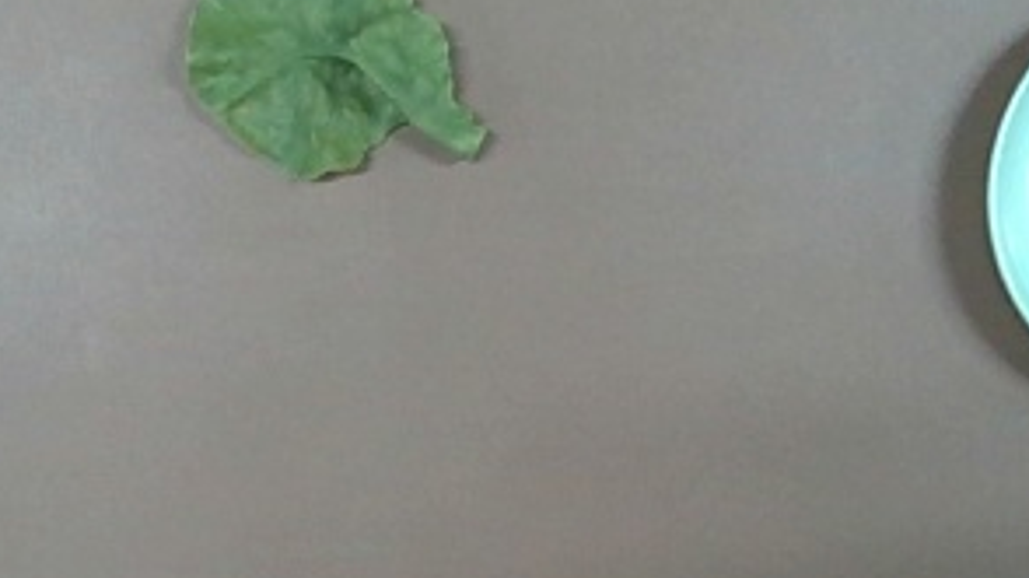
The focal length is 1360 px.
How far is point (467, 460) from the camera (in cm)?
66.6
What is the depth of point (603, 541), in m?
0.67
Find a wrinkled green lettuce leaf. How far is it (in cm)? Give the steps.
Position in the image: (316, 57)
Endpoints: (187, 68), (447, 33)
Span in pixels = √((447 - 187)² + (68 - 33)²) = 262 px
Actual span ≈ 12.3 cm
Depth = focal length × actual span / span in pixels = 1360 × 12.3 / 262 = 63.8 cm
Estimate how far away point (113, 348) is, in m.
0.66
